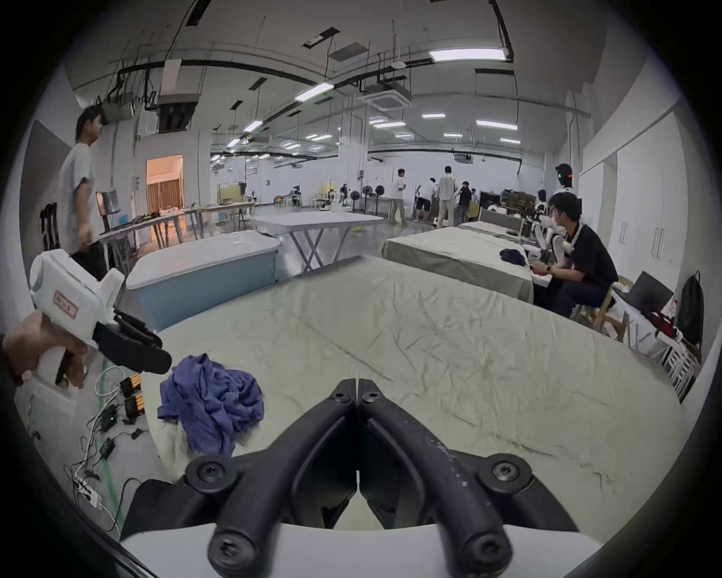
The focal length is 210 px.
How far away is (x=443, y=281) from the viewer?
935mm

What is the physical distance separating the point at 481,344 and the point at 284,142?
981.0cm

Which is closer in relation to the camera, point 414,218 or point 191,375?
point 191,375

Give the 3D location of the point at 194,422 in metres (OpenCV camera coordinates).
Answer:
(-0.269, 0.213, 0.227)

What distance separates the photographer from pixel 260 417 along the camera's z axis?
31.4cm

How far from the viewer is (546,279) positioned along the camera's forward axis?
157.3cm

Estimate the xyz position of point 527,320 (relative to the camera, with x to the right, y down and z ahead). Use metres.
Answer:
(0.630, 0.119, 0.645)

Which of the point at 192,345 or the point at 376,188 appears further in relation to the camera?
the point at 376,188

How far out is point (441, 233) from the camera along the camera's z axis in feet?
7.34

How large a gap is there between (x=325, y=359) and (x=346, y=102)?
8.94m

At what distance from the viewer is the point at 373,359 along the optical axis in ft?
1.59

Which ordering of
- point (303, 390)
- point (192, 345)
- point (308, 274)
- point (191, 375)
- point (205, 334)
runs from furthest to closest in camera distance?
point (308, 274), point (205, 334), point (192, 345), point (303, 390), point (191, 375)

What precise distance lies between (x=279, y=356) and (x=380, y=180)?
7450 millimetres

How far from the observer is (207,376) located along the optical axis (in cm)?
28.4

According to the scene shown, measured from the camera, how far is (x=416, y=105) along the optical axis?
207.06 inches

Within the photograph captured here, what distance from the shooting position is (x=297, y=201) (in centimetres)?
748.4

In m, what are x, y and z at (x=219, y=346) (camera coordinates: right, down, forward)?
(-0.371, 0.149, 0.464)

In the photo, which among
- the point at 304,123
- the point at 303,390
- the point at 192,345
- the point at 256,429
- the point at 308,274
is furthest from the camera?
the point at 304,123

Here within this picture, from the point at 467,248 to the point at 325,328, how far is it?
151.5 cm

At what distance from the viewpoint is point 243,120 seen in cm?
518.9

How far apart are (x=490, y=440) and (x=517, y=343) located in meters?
0.37

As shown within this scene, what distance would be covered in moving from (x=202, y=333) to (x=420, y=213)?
666.0 cm

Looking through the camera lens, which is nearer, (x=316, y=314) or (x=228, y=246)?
(x=316, y=314)
